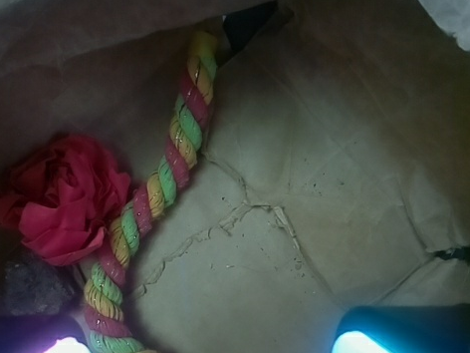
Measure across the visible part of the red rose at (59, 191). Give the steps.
Real size ≈ 4.9 cm
Endpoints: (21, 162), (107, 229)
Apparent size = √((107 − 21)² + (229 − 162)²) = 109 px
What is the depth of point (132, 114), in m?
0.167
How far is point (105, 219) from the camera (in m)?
0.150
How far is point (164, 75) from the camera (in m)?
0.165
